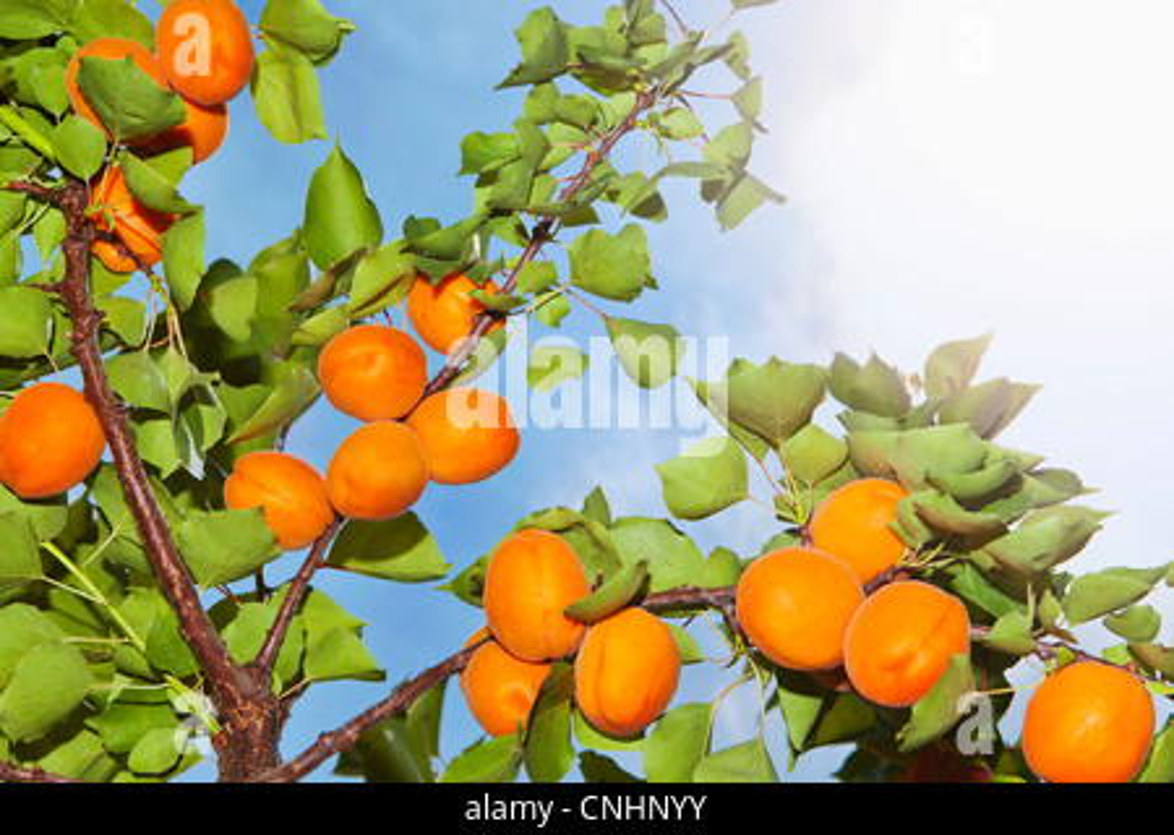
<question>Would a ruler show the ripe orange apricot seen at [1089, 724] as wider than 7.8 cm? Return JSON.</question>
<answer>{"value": false}</answer>
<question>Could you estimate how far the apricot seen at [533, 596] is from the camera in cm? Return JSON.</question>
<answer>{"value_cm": 62.7}</answer>
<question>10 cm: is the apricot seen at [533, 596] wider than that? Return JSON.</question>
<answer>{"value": false}</answer>
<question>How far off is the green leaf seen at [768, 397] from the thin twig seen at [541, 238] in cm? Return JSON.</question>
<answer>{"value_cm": 14.0}</answer>
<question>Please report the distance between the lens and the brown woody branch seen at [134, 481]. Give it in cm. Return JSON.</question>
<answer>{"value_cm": 67.5}</answer>
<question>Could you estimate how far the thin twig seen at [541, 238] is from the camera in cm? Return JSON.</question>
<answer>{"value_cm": 72.7}</answer>
